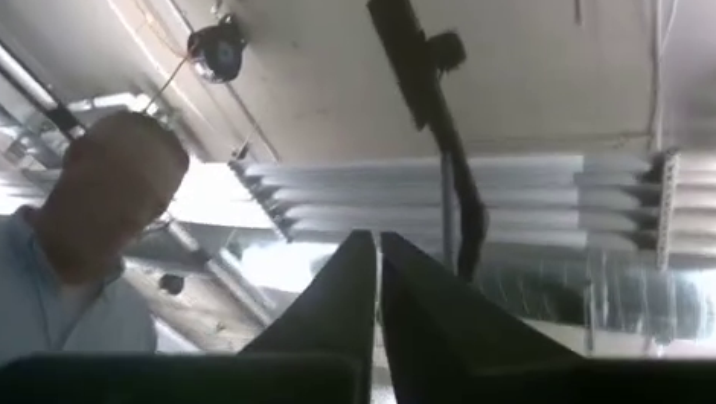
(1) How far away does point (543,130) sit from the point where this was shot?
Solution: It's about 2508 mm away.
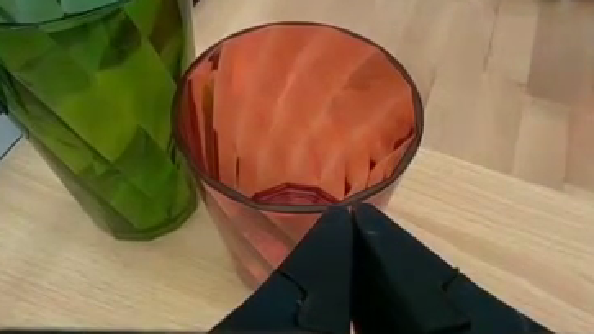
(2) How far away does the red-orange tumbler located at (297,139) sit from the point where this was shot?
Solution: It's about 246 mm away.
